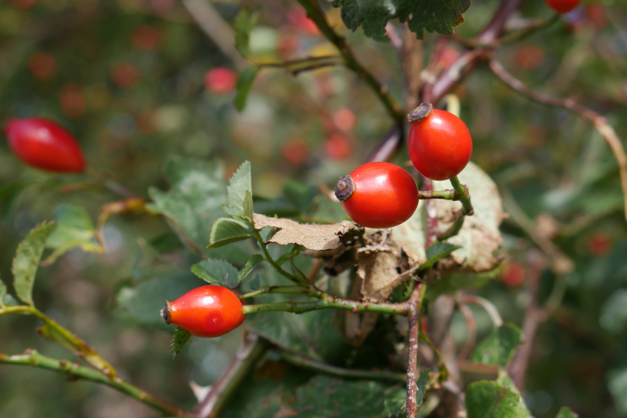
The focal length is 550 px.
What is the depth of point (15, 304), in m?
0.15
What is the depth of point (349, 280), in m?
0.14
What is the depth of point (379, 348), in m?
0.15
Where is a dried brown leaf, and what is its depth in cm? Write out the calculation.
Position in the image: (307, 232)
Edge pixels: (255, 227), (361, 230)
Apparent size = √((361 - 255)² + (230 - 227)²) = 106 px
Real size ≈ 2.2 cm
Distance from the camera = focal length · real size / apparent size = 550 · 2.2 / 106 = 11.4 cm
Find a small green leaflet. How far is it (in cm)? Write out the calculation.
Position in the image: (30, 260)
Edge pixels: (18, 297), (41, 222)
Apparent size = √((41 - 18)² + (297 - 222)²) = 78 px
Real size ≈ 2.1 cm
Distance from the camera = focal length · real size / apparent size = 550 · 2.1 / 78 = 14.8 cm
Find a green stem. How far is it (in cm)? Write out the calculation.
Position in the image: (339, 371)
Edge pixels: (276, 351), (404, 381)
Apparent size = √((404 - 276)² + (381 - 351)²) = 131 px
Real size ≈ 3.8 cm
Distance from the camera = focal length · real size / apparent size = 550 · 3.8 / 131 = 16.0 cm
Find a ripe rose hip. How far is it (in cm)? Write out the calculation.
Position in the image: (378, 195)
Edge pixels: (335, 192), (417, 198)
Apparent size = √((417 - 335)² + (198 - 192)²) = 82 px
Real size ≈ 1.7 cm
Distance from the camera = focal length · real size / apparent size = 550 · 1.7 / 82 = 11.4 cm
